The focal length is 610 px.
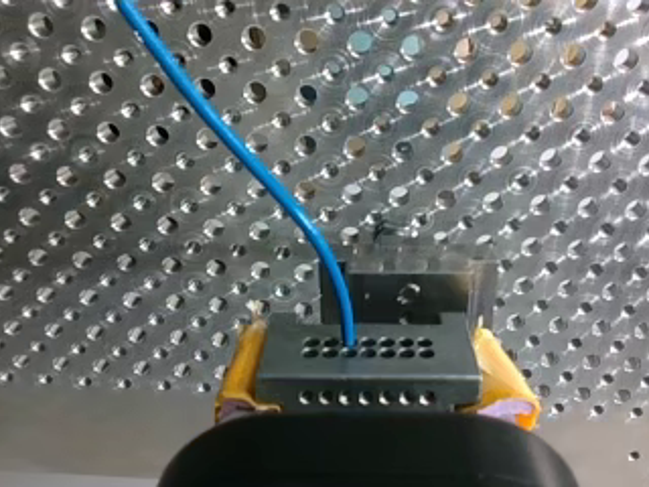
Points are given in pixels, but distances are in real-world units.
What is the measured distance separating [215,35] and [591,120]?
16.8cm

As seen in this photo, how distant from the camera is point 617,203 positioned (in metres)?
0.273

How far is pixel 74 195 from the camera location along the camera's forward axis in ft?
0.981

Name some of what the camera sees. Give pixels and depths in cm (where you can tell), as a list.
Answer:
- blue cable [228, 132]
- connector [368, 360]: 11.5 cm

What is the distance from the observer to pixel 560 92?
0.862 feet

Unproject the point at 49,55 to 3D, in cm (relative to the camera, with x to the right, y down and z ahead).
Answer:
(-11.9, -8.1, 27.6)

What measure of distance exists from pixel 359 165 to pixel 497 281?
83 millimetres

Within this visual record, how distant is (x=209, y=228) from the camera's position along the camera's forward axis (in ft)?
0.974

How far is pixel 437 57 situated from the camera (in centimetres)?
26.1

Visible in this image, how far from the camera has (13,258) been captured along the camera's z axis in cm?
30.6

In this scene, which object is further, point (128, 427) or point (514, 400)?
point (128, 427)

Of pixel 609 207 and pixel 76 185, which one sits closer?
pixel 609 207

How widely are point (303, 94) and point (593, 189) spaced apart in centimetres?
13.9

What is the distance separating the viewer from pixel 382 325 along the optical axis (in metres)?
0.128

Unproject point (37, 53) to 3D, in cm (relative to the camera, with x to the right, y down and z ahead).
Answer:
(-12.4, -8.2, 27.6)

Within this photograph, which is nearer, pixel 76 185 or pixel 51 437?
pixel 76 185

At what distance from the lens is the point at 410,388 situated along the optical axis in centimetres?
11.0

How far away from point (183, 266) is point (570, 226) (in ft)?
0.586
